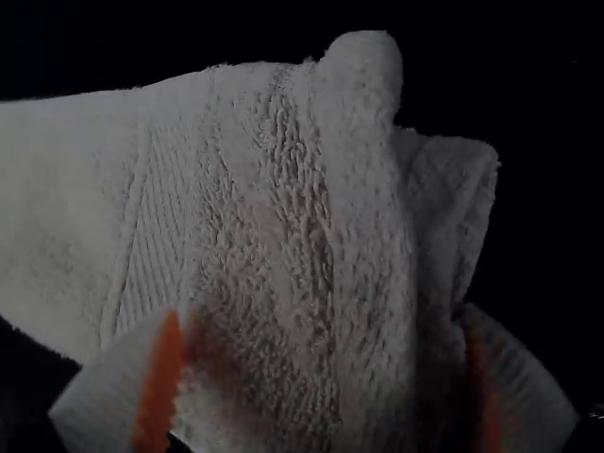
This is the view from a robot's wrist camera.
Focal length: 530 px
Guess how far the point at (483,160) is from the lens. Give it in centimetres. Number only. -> 11.0
